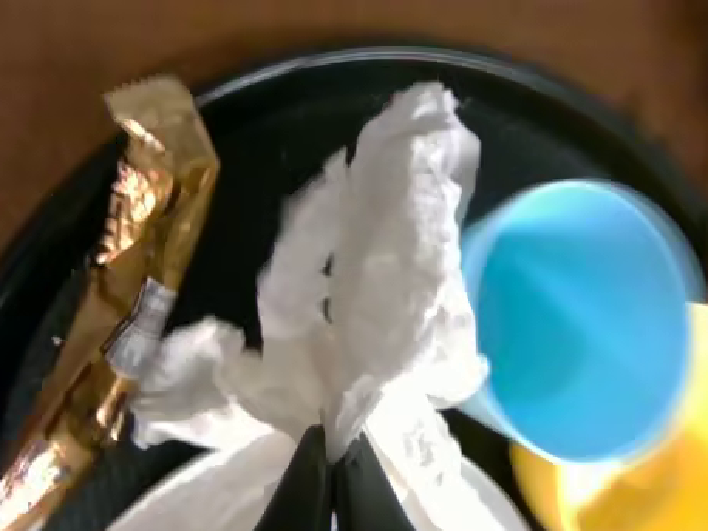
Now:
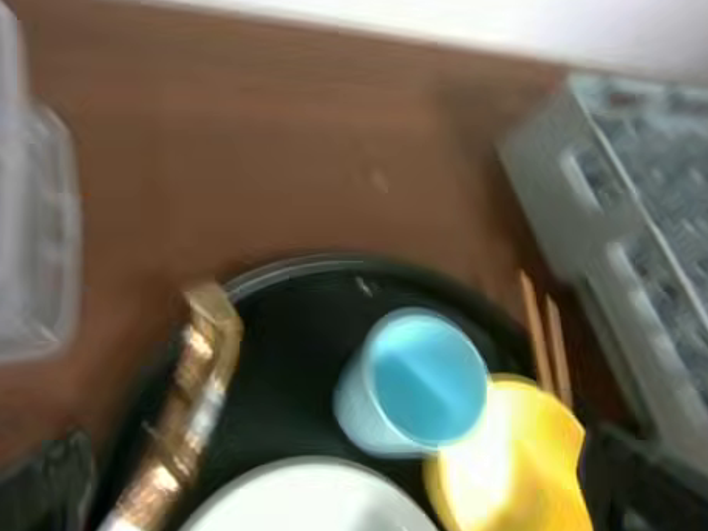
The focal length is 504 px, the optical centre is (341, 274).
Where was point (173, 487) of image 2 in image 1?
[86, 459]
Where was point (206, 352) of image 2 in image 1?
[151, 209]
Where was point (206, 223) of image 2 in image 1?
out of view
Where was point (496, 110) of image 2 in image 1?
out of view
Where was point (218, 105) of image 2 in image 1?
out of view
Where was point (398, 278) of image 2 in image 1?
[513, 92]
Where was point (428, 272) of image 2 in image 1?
[568, 85]
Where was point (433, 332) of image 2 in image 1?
[607, 213]
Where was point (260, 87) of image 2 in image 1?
out of view
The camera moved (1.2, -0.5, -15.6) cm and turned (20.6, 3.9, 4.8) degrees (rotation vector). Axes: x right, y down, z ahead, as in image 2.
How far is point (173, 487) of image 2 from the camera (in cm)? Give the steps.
In image 1: (86, 459)
Lens distortion: small
With the camera's turn undone = (86, 459) rotated by (-20.6, -3.9, -4.8) degrees = (-2, 756)
Shift in y = 756 - 487 = 269 px
Pixels from centre = 756 - 274 = 482 px
Depth = (focal length * move down - pixels from centre * move ahead) / shift = (504 * (-0.5) - 482 * (-15.6)) / 269 = (-252 - (-7519.2)) / 269 = 7267.2 / 269 = 27.0 cm
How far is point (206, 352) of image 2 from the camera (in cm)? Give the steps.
In image 1: (151, 209)
Lens distortion: small
With the camera's turn undone = (151, 209) rotated by (-20.6, -3.9, -4.8) degrees = (108, 412)
Shift in x = 108 - 206 = -98 px
Pixels from centre = 108 - 341 = -233 px
Depth = (focal length * move right - pixels from centre * move ahead) / shift = (504 * 1.2 - (-233) * (-15.6)) / (-98) = (604.8 - 3634.8) / (-98) = -3030 / (-98) = 30.9 cm
